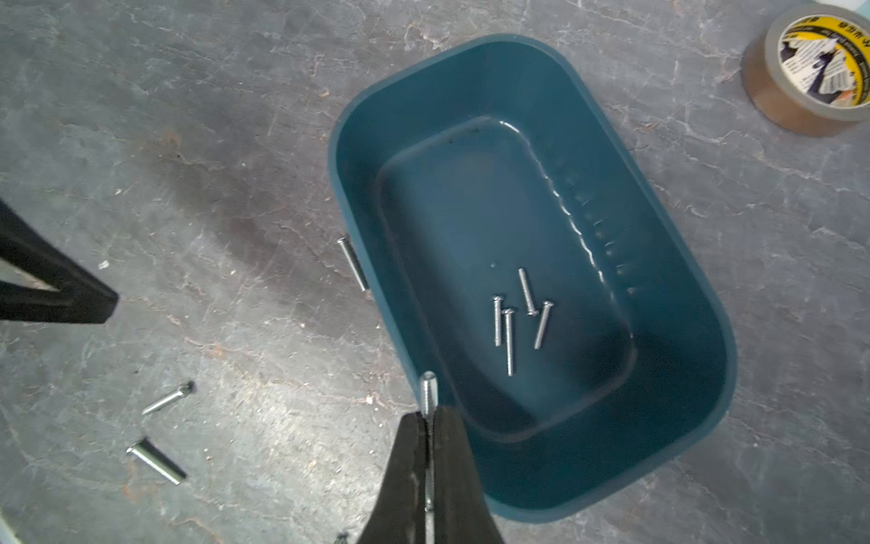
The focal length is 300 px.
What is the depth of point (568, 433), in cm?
19.9
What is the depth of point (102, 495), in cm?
21.3
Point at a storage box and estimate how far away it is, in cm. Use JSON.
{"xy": [678, 302], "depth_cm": 18.0}
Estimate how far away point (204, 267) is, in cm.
24.3
